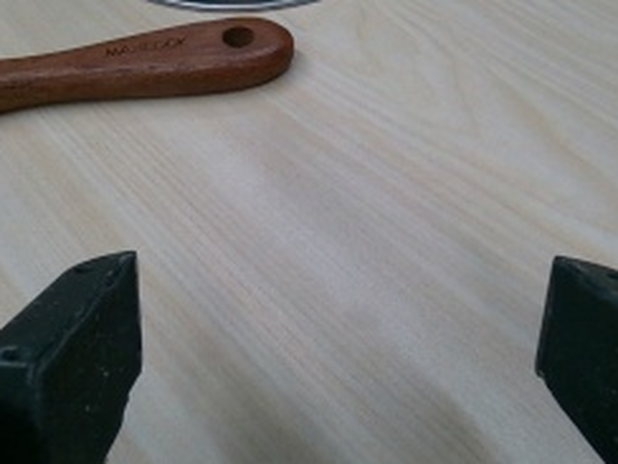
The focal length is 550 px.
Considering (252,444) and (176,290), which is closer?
(252,444)

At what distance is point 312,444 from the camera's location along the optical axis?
0.121 m

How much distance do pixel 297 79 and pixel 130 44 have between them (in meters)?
0.054

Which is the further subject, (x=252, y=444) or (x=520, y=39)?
(x=520, y=39)

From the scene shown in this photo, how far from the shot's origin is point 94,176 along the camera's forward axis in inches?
6.32

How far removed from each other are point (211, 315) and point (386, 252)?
1.92 inches

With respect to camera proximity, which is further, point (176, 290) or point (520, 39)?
point (520, 39)

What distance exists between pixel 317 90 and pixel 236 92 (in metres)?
0.026

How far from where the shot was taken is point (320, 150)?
16.6 centimetres

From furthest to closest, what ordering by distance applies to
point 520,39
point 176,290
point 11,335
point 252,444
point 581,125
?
point 520,39
point 581,125
point 176,290
point 252,444
point 11,335

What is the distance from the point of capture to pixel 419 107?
6.93 inches

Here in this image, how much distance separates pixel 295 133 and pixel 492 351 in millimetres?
84

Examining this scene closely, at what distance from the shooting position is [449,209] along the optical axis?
0.155 m

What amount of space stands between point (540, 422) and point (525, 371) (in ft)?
0.039

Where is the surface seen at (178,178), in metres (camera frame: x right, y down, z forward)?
(-0.038, -0.016, 0.160)

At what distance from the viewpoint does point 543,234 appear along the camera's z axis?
15.1 cm

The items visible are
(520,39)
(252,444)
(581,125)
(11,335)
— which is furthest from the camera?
(520,39)

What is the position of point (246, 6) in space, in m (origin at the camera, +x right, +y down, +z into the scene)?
(-0.023, -0.082, 0.201)

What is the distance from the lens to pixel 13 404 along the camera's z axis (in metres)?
0.057

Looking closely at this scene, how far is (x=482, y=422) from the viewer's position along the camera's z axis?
12.4 cm

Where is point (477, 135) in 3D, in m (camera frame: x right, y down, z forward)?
(0.051, -0.029, 0.170)

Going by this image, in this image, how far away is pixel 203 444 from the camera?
12.1 centimetres

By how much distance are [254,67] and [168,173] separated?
4.3 centimetres
